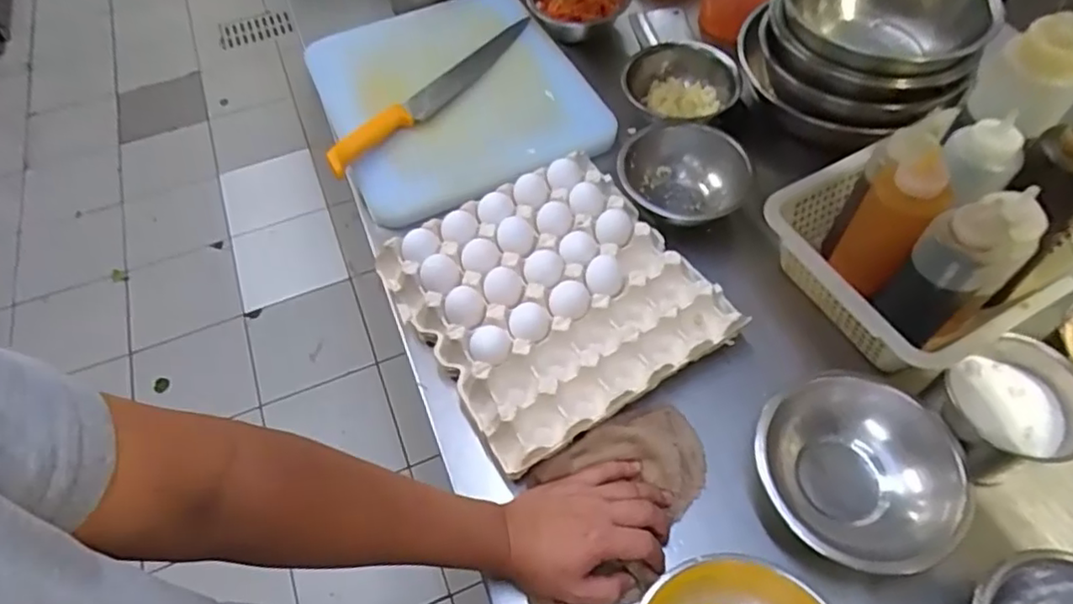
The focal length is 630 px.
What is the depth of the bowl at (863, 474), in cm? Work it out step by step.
Opposite edges: (757, 471), (967, 471)
Real span ≈ 18.8 cm
Span in the image = 967 - 757 = 210 px
Depth = focal length × real span / span in the image = 630 × 18.8 / 210 = 56.4 cm
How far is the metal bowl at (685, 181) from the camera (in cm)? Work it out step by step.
Opposite edges: (617, 174), (753, 174)
Real span ≈ 16.8 cm
Span in the image = 753 - 617 = 136 px
Depth = focal length × real span / span in the image = 630 × 16.8 / 136 = 77.8 cm
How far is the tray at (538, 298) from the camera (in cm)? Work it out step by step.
Opposite edges: (480, 435), (717, 285)
Real span ≈ 30.2 cm
Span in the image = √((717 - 480)² + (435 - 285)²) = 280 px
Depth = focal length × real span / span in the image = 630 × 30.2 / 280 = 68.0 cm
